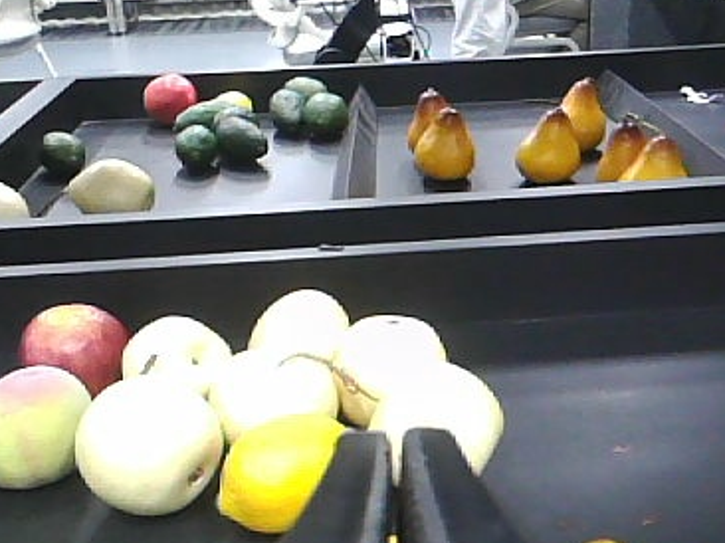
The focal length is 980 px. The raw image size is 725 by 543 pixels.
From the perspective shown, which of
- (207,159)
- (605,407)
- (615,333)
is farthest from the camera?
(207,159)

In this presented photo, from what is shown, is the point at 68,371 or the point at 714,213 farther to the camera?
the point at 714,213

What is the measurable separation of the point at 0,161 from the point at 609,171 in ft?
2.364

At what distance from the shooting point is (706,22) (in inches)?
115.91

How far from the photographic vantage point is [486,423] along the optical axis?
0.583 meters

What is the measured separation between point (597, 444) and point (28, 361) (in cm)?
39.8

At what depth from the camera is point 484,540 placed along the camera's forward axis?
8.9cm

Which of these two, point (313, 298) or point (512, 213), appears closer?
point (313, 298)

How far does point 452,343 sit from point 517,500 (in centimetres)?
21.5

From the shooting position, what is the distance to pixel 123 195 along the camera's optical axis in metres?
1.057

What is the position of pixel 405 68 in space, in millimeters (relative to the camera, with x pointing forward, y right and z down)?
(1551, 67, -323)

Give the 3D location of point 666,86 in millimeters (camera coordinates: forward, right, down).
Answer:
(1561, 488, -298)

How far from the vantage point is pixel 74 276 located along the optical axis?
2.636ft

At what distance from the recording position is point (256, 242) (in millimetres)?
910

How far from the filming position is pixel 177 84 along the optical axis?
1.494 meters

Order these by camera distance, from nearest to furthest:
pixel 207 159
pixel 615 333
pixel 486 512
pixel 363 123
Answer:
pixel 486 512 < pixel 615 333 < pixel 207 159 < pixel 363 123

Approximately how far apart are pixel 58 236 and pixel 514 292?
414 mm

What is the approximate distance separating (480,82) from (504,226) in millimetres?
696

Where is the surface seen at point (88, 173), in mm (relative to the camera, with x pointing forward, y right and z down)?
(1061, -294, -105)

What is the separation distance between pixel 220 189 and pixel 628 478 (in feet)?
2.375

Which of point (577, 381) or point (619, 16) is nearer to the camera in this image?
point (577, 381)

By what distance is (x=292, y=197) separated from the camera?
3.856 feet

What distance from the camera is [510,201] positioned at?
90.6 cm
